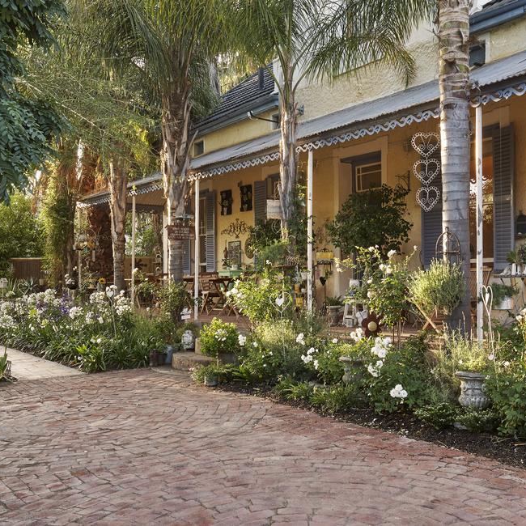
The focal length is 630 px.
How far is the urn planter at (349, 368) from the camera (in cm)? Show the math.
Edge pixels: (351, 357), (351, 383)
True size ≈ 24.9 cm
Apparent size = 383 - 357 = 26 px
Depth = focal length * true size / apparent size = 630 * 24.9 / 26 = 603.3 cm
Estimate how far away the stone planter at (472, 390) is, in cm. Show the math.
Edge pixels: (472, 371), (472, 408)
True size ≈ 29.8 cm
Apparent size = 408 - 371 = 37 px
Depth = focal length * true size / apparent size = 630 * 29.8 / 37 = 507.4 cm
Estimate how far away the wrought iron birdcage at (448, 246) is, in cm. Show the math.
Edge pixels: (447, 227), (448, 264)
True size ≈ 34.4 cm
Apparent size = sqrt((448 - 447)^2 + (264 - 227)^2) = 37 px
Depth = focal length * true size / apparent size = 630 * 34.4 / 37 = 585.7 cm
